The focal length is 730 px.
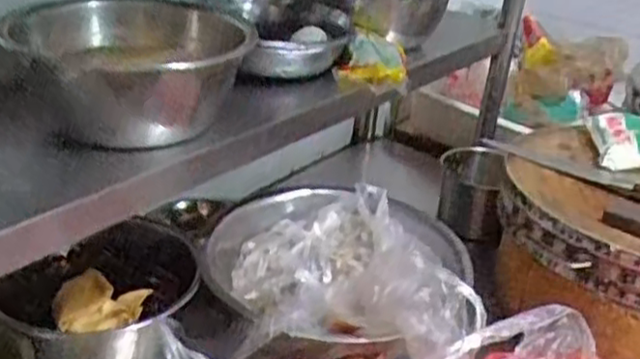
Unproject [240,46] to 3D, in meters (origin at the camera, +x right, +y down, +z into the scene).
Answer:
(-0.087, -0.145, 0.793)

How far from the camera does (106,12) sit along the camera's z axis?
2.588 ft

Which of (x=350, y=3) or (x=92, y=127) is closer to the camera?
(x=92, y=127)

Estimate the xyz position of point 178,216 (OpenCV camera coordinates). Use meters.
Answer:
(-0.220, 0.058, 1.140)

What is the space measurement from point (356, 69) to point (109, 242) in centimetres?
38.0

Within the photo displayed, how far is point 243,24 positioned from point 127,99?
0.609 ft

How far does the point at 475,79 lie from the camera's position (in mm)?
1656

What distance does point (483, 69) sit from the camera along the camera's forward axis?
5.217ft

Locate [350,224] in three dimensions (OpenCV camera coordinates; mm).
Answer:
(45, 66, 1071)

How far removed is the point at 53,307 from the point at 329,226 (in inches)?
14.68

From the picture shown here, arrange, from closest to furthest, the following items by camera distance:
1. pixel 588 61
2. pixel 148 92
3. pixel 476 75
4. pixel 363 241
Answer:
pixel 148 92, pixel 363 241, pixel 476 75, pixel 588 61

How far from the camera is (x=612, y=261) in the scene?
2.805ft

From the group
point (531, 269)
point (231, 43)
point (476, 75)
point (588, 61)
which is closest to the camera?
point (231, 43)

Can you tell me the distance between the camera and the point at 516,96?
1744mm

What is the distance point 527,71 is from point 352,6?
3.195 ft

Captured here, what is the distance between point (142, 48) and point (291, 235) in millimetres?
354

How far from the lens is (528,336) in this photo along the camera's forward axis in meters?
0.705

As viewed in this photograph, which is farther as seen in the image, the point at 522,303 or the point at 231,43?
the point at 522,303

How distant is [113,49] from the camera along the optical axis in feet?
2.641

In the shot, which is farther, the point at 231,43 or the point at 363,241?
the point at 363,241

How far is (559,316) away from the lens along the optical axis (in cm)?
71.3

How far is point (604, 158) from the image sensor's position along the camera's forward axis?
1.088 meters

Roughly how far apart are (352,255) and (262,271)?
0.126 m
